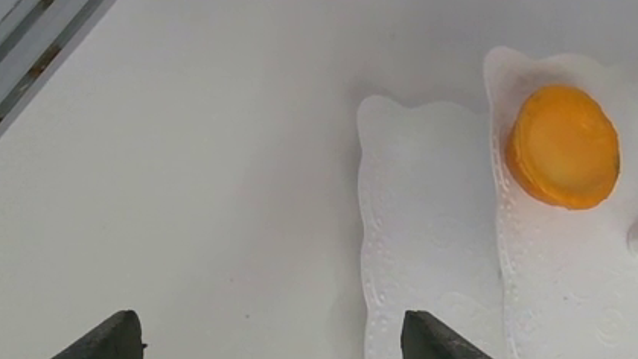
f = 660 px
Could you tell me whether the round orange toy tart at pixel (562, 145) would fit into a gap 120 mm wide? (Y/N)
Y
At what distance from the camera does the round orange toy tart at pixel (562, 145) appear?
304 mm
